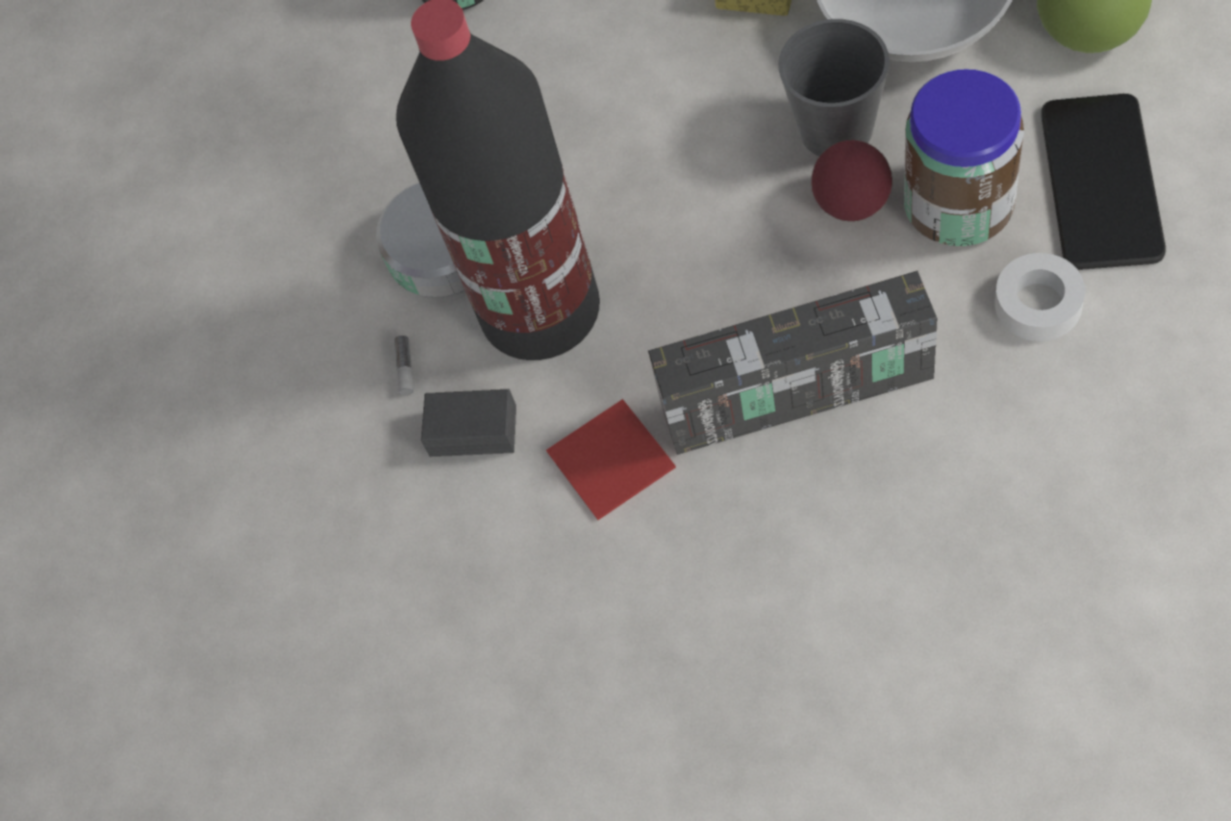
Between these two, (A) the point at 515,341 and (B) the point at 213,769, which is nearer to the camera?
(B) the point at 213,769

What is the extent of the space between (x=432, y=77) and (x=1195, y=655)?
0.570m

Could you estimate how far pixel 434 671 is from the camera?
3.570 feet

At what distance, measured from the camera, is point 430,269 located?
1.188 meters

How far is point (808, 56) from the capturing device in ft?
3.947

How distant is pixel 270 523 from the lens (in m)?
1.154

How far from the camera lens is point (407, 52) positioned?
1327 millimetres

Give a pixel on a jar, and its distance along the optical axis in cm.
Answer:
(963,157), 108.2 cm

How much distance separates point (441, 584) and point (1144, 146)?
57.5 centimetres

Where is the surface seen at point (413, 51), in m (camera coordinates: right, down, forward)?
(-0.159, -0.282, 1.326)

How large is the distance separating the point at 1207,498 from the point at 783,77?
0.398 metres

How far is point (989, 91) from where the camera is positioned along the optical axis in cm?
110.0

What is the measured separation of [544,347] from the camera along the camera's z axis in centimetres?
116.8

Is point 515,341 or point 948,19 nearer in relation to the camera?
point 515,341

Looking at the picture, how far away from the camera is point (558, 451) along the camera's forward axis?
1.143 meters

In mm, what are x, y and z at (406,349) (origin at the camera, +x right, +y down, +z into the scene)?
(-148, -43, 1191)

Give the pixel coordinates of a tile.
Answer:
(611, 459)

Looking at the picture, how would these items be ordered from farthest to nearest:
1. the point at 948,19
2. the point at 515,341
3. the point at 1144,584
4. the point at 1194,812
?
the point at 948,19 > the point at 515,341 > the point at 1144,584 > the point at 1194,812

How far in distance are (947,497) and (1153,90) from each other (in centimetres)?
35.4
